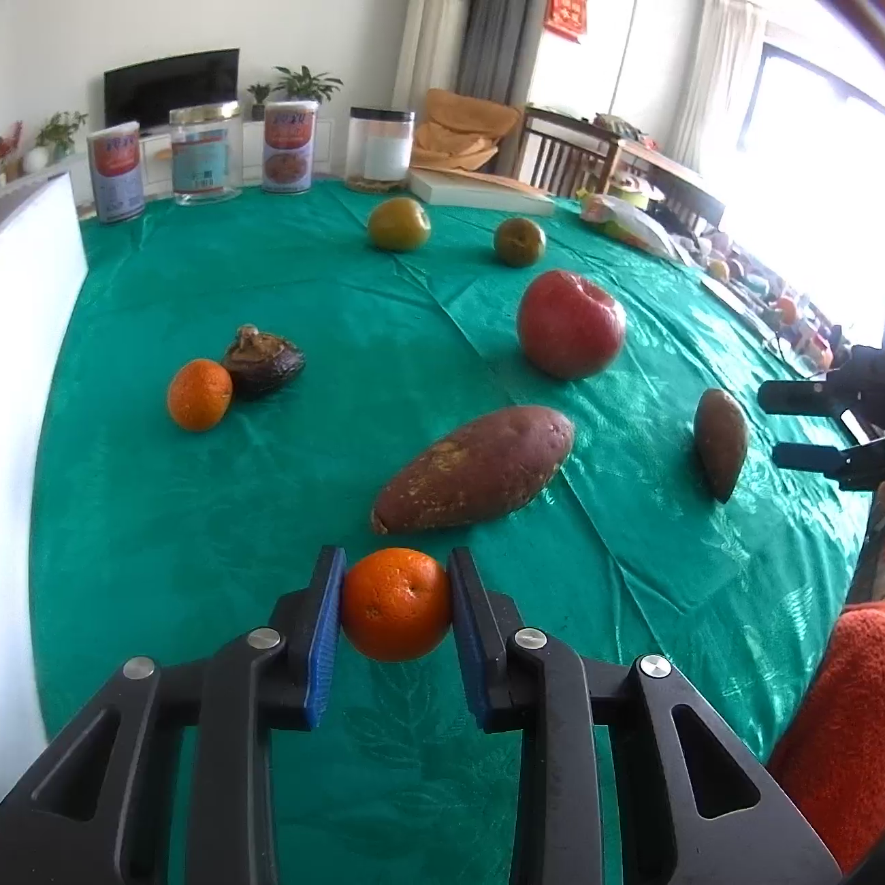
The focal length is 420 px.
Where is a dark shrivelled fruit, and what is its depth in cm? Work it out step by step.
Pixel: (261, 355)
Opposite edges: (241, 401), (278, 335)
Size in the image = √((278 - 241)² + (401 - 335)²) = 76 px
Real size ≈ 3.6 cm
Depth = focal length × real size / size in the image = 420 × 3.6 / 76 = 19.9 cm
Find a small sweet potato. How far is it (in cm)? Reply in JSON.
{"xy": [719, 443], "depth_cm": 19.4}
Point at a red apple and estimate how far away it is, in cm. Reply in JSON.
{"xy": [569, 324], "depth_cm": 20.8}
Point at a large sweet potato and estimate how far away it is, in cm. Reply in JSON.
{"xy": [476, 469], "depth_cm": 14.7}
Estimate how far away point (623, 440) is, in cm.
21.4
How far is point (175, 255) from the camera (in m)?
0.30
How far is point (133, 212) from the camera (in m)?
0.36
